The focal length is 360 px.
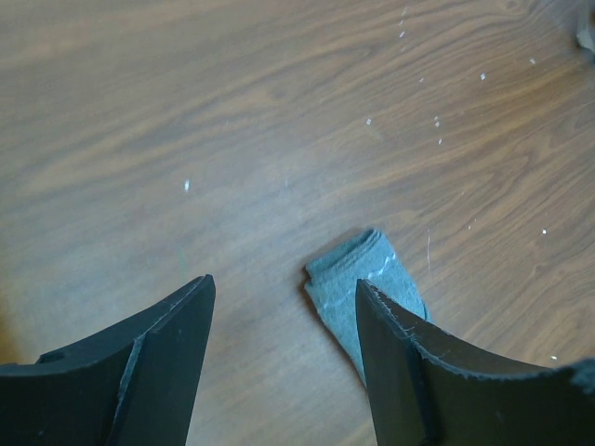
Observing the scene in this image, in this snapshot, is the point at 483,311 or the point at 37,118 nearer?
the point at 37,118

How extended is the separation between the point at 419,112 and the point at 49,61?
0.347m

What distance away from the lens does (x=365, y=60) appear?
379 mm

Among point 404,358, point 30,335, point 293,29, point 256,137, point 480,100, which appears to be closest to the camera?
point 404,358

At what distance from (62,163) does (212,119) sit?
12.5 centimetres

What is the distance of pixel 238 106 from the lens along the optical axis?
0.333 m

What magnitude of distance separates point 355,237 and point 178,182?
0.165m

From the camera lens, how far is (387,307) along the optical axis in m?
0.109

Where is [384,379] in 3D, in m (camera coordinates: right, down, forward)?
(0.022, 0.042, 0.098)

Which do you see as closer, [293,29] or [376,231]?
[376,231]

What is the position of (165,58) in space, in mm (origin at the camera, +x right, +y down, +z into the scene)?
(-123, -150, 320)

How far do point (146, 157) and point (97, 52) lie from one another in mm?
99

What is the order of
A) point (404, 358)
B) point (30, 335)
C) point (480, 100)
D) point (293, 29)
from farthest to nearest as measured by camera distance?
1. point (480, 100)
2. point (293, 29)
3. point (30, 335)
4. point (404, 358)

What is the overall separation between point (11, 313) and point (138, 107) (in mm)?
187

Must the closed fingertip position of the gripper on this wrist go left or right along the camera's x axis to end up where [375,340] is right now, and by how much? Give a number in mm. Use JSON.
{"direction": "right", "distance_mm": 30}

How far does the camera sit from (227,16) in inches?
13.44

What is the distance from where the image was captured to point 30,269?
271 millimetres

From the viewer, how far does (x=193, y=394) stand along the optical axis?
0.123 meters

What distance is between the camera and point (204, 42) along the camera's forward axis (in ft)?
1.090

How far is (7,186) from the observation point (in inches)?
10.77

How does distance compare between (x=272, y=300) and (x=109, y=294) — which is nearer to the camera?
(x=109, y=294)

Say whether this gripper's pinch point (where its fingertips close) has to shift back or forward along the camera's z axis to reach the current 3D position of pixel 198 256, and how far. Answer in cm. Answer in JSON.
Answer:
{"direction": "forward", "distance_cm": 15.8}

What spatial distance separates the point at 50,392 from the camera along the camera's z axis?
2.02 inches

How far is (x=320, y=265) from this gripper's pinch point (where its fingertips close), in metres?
0.173

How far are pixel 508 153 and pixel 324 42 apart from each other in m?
0.245

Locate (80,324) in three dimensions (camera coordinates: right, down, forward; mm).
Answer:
(-171, 76, 275)

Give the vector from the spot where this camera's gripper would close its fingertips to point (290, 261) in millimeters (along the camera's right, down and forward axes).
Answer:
(-4, 8, 180)
